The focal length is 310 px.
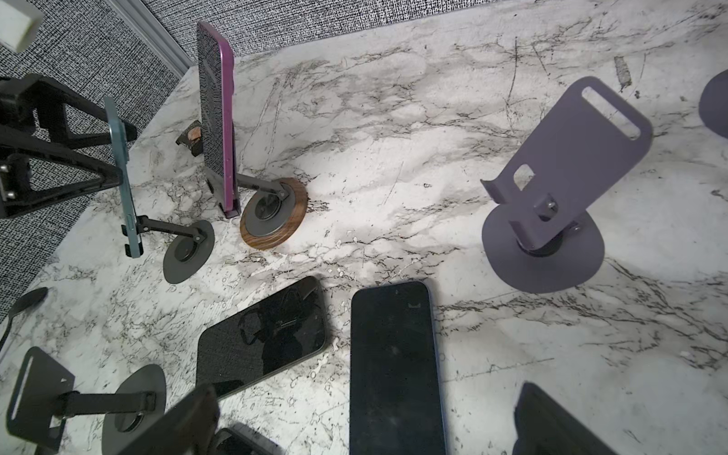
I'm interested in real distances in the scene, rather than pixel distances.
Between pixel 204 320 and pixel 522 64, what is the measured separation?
0.46 metres

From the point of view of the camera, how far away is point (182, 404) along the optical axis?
0.08 metres

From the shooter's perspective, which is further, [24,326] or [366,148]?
[24,326]

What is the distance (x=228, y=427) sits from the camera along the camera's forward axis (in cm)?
27.7

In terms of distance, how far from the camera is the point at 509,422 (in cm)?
19.9

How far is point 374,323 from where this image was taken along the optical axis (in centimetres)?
26.1

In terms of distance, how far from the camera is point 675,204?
22.1cm

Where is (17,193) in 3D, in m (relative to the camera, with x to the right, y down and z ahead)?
(-0.258, -0.023, 0.232)

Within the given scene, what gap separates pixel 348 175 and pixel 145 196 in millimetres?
411

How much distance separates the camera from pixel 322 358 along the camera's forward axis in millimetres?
274

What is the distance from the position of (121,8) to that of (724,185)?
95.0 centimetres

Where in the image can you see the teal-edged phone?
[130,221]

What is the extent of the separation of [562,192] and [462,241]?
0.11 metres

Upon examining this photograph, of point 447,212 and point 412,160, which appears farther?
point 412,160

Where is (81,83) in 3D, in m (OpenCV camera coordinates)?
(-0.544, -0.258, 0.601)

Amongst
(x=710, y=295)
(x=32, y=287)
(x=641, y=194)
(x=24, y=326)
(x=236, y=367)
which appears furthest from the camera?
(x=32, y=287)

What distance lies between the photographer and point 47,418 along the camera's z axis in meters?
0.24

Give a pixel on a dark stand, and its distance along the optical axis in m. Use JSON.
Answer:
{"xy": [189, 257], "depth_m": 0.416}

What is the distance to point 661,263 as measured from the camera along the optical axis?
0.21 m
